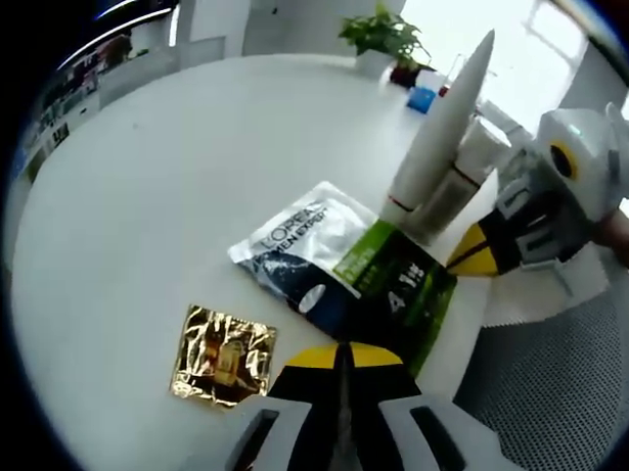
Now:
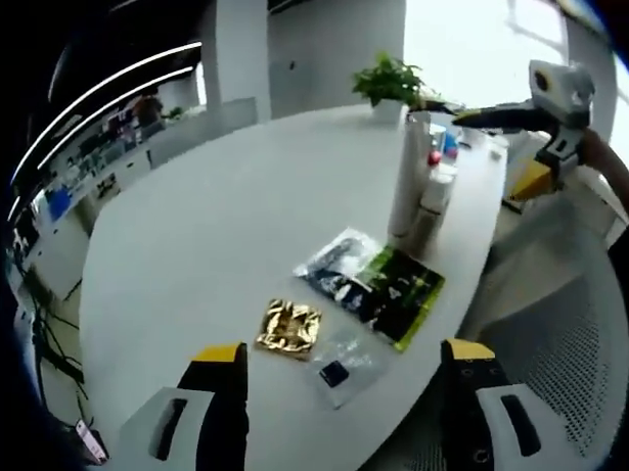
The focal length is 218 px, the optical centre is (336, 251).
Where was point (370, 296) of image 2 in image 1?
[357, 307]
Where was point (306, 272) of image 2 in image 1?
[249, 255]
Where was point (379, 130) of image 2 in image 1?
[363, 82]
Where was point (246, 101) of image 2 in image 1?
[217, 40]
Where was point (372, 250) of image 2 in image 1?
[360, 224]
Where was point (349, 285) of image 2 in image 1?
[322, 284]
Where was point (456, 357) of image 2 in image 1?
on the gripper
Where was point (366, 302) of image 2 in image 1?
[350, 318]
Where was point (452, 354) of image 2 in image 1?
on the gripper
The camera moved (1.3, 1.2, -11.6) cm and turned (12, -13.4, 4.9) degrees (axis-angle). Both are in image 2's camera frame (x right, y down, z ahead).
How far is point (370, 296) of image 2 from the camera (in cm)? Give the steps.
In image 1: (357, 307)
Lens distortion: small
Without the rotation = (357, 307) rotated by (-12, 13.4, -4.9) degrees = (423, 360)
Parallax in y = 360 - 296 = 64 px
Pixels from centre = 360 - 251 = 109 px
Depth = (focal length * move down - pixels from centre * move ahead) / parallax = (218 * 1.2 - 109 * (-11.6)) / 64 = (261.6 - (-1264.4)) / 64 = 1526 / 64 = 23.8 cm
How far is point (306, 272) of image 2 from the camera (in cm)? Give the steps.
In image 1: (249, 255)
Lens distortion: small
Without the rotation = (249, 255) rotated by (-12, 13.4, -4.9) degrees = (305, 305)
Parallax in y = 305 - 272 = 33 px
Pixels from centre = 305 - 251 = 54 px
Depth = (focal length * move down - pixels from centre * move ahead) / parallax = (218 * 1.2 - 54 * (-11.6)) / 33 = (261.6 - (-626.4)) / 33 = 888 / 33 = 26.9 cm
